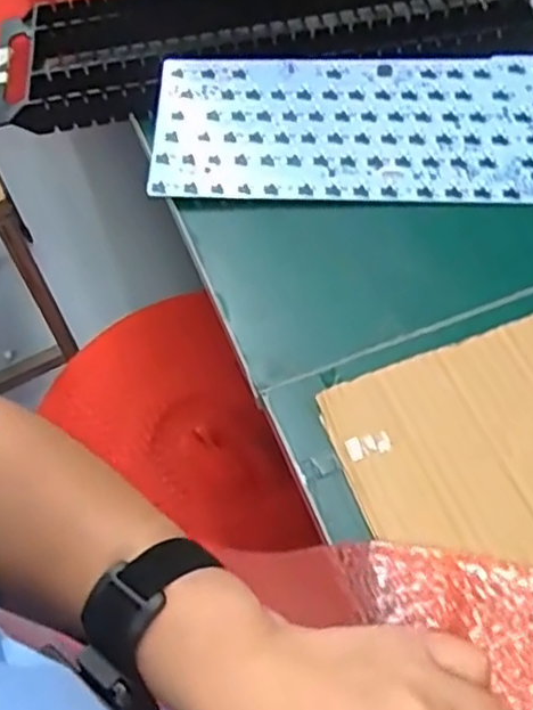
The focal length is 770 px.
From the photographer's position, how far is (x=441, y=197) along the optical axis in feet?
1.717

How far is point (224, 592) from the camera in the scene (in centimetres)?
35.0

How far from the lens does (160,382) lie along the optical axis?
3.504 feet

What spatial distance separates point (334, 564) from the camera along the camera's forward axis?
1.286 feet

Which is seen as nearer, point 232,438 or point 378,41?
point 378,41

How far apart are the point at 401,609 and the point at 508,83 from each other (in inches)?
14.88

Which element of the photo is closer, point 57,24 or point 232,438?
point 57,24

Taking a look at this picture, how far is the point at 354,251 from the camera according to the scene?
1.649 feet

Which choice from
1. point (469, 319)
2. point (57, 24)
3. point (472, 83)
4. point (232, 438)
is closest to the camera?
point (469, 319)

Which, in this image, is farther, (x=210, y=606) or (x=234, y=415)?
(x=234, y=415)

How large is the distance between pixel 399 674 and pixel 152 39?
546 mm

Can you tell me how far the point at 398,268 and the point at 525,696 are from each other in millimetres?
252

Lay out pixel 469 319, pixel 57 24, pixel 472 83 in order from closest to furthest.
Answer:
pixel 469 319, pixel 472 83, pixel 57 24

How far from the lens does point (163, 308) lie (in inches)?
45.95

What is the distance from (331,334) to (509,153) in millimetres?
189

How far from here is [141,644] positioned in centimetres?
33.3

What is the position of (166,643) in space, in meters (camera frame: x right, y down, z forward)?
(-0.043, 0.122, 0.333)

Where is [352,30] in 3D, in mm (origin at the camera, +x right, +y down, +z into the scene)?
(68, -257, 596)

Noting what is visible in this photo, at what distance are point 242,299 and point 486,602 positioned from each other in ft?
0.744

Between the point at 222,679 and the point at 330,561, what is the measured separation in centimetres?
9.2

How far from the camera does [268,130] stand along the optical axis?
1.803 ft

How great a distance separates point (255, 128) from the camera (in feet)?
1.807

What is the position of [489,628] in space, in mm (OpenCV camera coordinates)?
(101, 124, 364)
